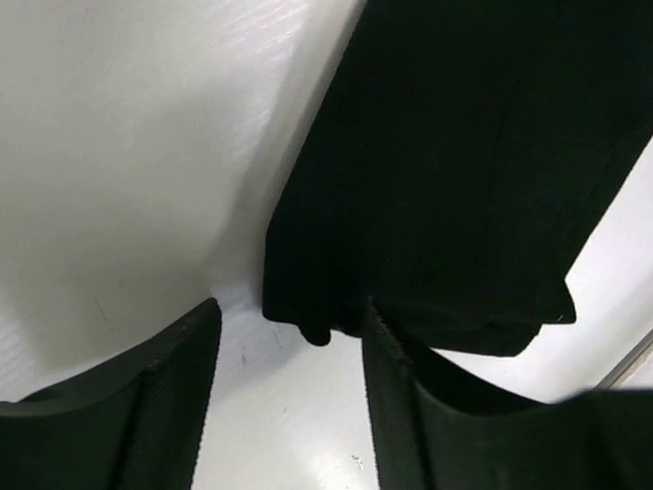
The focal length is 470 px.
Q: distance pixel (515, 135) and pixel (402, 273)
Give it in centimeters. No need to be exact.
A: 7 cm
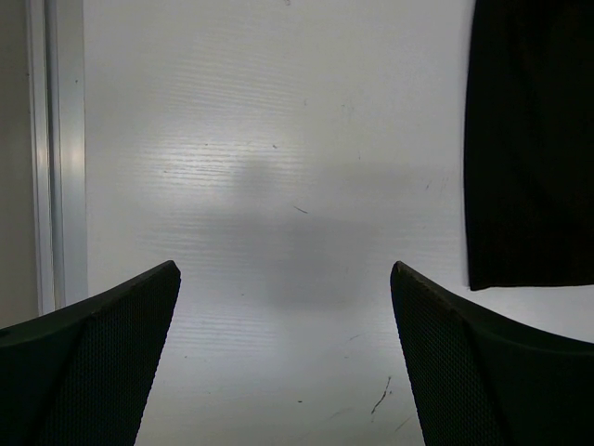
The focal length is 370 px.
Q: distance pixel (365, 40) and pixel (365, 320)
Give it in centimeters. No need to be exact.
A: 24 cm
